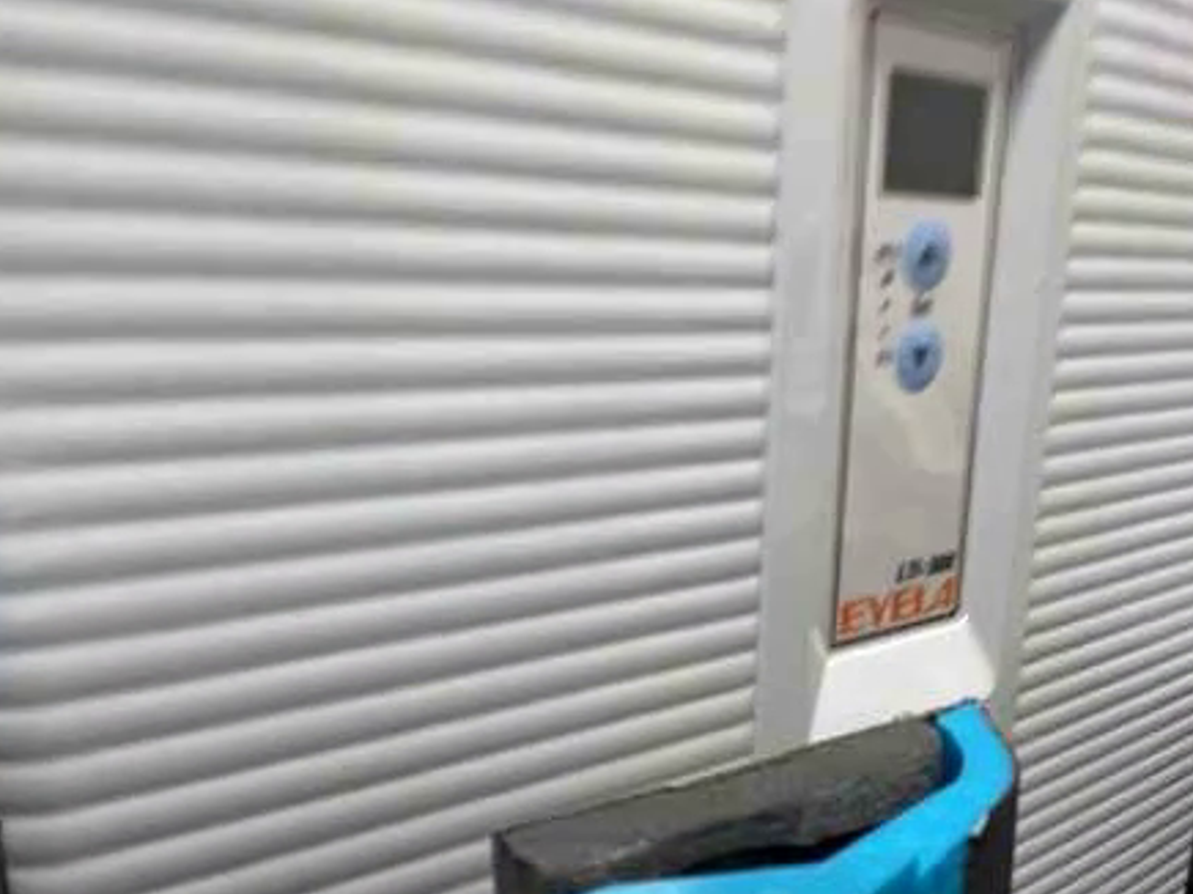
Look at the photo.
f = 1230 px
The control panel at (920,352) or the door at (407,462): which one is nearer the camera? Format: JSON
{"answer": "door"}
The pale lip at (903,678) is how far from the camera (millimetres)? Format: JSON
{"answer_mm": 259}
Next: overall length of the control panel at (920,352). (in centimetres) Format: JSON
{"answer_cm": 11.3}
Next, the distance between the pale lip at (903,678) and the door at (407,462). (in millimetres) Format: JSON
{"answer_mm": 120}
